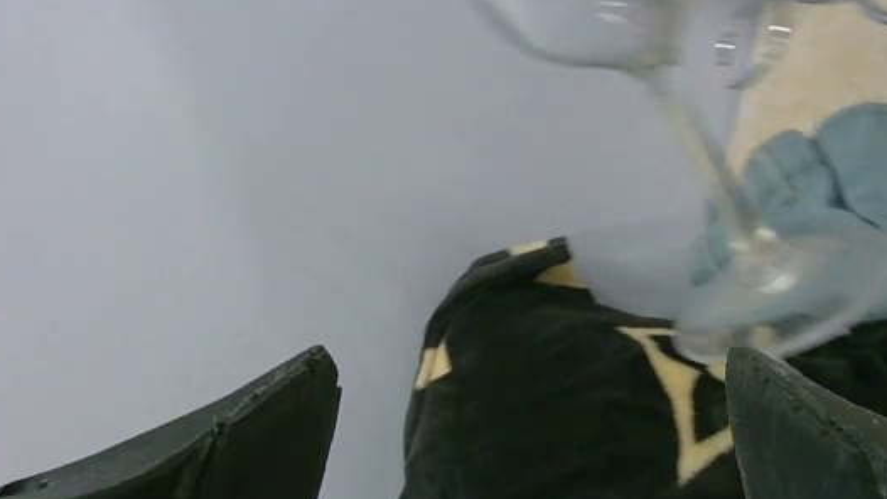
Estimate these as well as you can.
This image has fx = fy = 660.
Query: From the wrist camera, does the grey cloth at [850, 177] show up left or right of the gripper?
Result: right
Query: Tool tip moves 20 cm along its heading. Still short of the grey cloth at [850, 177] afterwards? Write 1 for yes and 0 for no.
Result: 1
